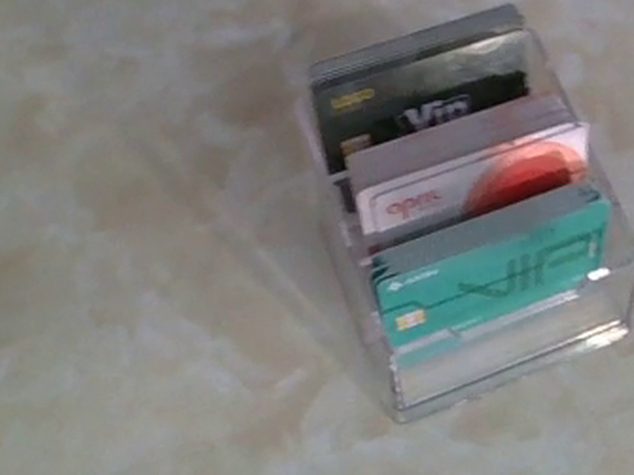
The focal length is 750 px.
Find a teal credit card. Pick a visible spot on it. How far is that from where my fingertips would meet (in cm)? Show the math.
Where the fingertips would meet: at (357, 404), depth ≈ 9.4 cm
Teal credit card: at (487, 267), depth ≈ 27.2 cm
Forward = object depth - fingertip depth = 27.2 - 9.4 = 17.8 cm
Right of the fingertips ≈ 4.9 cm
Down from the fingertips ≈ 1.5 cm
Total distance = √(forward² + right² + down²) = √(17.8² + 4.9² + 1.5²) = 18.5 cm
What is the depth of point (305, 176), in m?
0.342
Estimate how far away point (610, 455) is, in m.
0.282
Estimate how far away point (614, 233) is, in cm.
32.5
